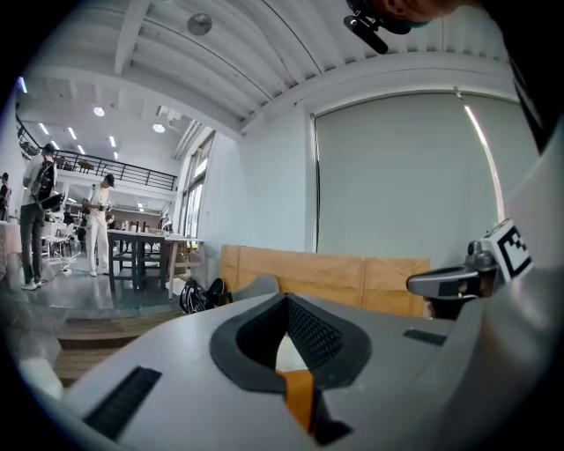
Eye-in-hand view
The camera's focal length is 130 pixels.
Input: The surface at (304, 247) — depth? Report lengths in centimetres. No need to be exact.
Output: 104 cm
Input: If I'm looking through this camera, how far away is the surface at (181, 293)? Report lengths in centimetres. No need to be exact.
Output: 111 cm
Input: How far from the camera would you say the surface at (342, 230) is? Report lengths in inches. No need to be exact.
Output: 43 in
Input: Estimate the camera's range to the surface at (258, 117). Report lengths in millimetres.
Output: 1496 mm
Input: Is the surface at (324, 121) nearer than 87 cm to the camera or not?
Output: no
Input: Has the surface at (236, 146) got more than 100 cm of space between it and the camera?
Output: yes
